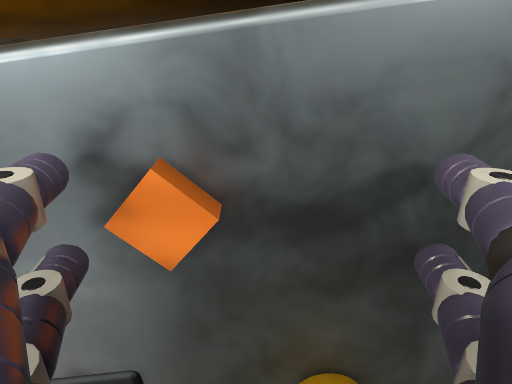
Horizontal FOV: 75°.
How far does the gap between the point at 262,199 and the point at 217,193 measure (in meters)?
0.03

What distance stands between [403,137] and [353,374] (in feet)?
0.69

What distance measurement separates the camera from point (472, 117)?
203 millimetres

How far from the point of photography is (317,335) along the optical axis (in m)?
0.27

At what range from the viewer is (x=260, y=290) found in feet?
0.82

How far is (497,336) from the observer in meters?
0.07

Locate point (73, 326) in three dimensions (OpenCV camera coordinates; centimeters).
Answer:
(-14.4, 10.6, 26.3)

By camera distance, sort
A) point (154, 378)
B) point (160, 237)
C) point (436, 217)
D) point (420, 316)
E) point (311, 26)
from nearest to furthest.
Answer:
point (311, 26) < point (160, 237) < point (436, 217) < point (420, 316) < point (154, 378)

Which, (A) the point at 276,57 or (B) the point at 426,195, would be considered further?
(B) the point at 426,195

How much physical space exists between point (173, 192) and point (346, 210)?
115mm

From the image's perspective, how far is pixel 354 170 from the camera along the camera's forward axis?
21.5 cm

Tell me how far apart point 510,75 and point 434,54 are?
0.05 metres

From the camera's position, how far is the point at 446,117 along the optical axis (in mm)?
203

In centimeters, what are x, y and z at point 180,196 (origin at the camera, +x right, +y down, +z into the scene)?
(-4.5, 0.3, 19.7)

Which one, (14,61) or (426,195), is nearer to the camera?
(14,61)

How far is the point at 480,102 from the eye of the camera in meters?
0.20

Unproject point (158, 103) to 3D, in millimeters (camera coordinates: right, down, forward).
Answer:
(-58, -52, 197)

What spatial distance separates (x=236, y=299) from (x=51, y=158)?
158 mm

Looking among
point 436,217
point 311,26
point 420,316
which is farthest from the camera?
point 420,316

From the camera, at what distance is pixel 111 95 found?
0.20 meters

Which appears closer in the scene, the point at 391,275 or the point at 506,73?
the point at 506,73

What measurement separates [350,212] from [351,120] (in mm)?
63

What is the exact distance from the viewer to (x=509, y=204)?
123 mm
